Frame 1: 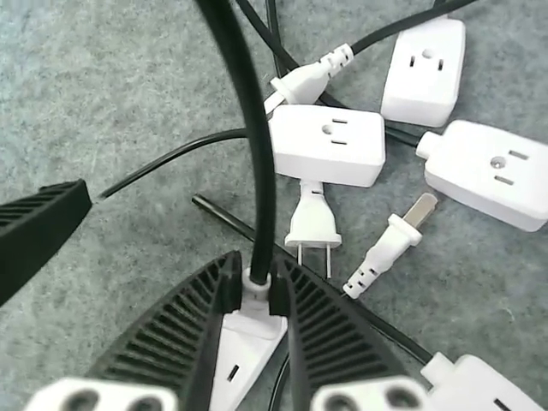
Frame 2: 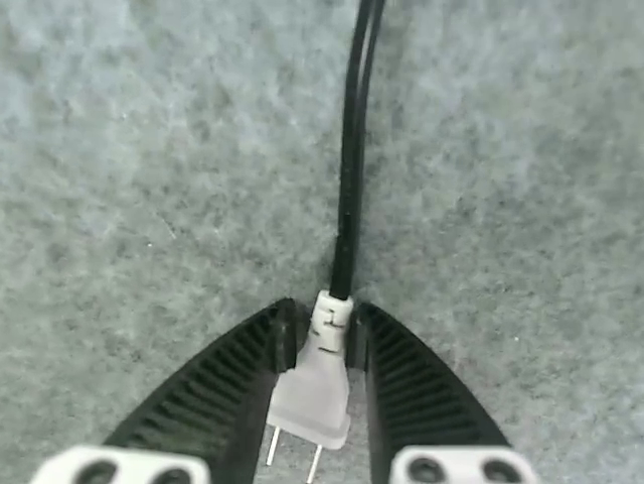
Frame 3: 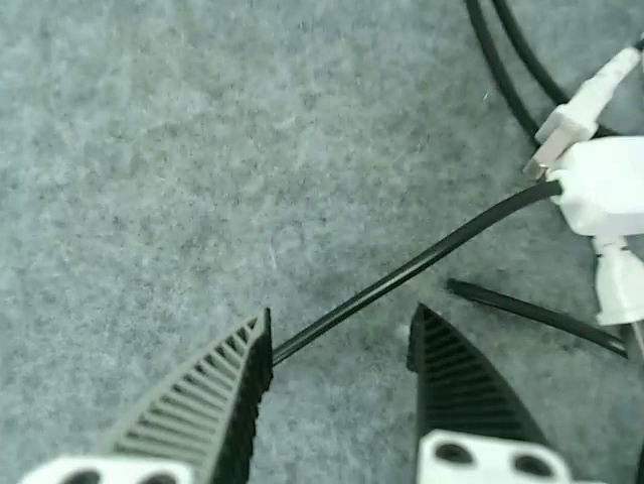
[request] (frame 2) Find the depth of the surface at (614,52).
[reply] Around 9.5cm.
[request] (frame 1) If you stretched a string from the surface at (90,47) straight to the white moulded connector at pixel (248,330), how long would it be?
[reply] 19.2cm or so.
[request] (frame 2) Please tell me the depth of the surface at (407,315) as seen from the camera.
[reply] Looks like 12.3cm.
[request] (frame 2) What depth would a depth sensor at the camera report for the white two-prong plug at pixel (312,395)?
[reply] About 12.6cm from the camera.
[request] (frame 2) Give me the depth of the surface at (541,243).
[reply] 11.3cm, roughly.
